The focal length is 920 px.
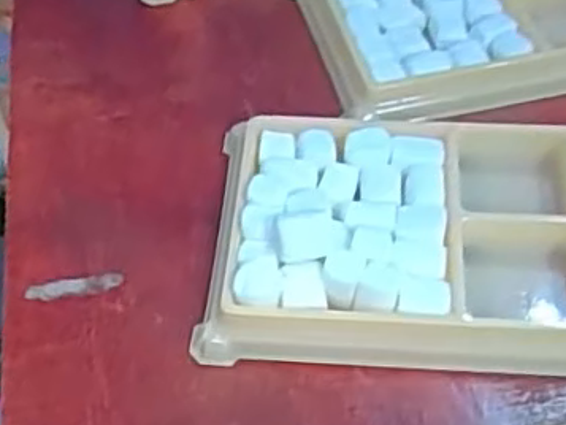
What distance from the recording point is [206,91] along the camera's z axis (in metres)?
0.290

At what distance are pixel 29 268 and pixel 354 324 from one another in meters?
0.089

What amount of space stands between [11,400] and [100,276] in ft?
0.132

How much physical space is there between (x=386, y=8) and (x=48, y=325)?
0.481 feet

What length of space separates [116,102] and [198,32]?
0.044 meters

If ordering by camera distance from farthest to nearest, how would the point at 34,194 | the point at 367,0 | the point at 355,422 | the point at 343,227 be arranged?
1. the point at 367,0
2. the point at 34,194
3. the point at 343,227
4. the point at 355,422

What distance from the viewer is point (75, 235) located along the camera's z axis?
25.3cm

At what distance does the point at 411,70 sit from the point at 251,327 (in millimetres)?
104

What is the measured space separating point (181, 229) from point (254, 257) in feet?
0.104

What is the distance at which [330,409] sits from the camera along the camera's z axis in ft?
0.713

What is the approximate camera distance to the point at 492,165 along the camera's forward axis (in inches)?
10.36

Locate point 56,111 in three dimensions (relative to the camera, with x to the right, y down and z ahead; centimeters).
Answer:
(-7.0, -3.1, 28.7)

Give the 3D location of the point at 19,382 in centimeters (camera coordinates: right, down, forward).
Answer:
(-6.4, 4.2, 22.4)

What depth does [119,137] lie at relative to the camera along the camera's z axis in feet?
0.913

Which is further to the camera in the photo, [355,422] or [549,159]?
[549,159]

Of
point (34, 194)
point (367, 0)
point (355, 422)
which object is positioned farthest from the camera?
point (367, 0)

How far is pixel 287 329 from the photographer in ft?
0.726

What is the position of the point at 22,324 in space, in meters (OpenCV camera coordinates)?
(-0.067, 0.029, 0.237)

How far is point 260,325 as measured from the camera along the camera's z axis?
221 mm

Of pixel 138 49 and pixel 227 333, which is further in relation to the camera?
pixel 138 49

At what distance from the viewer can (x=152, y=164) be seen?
10.59 inches

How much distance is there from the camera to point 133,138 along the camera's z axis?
0.278m
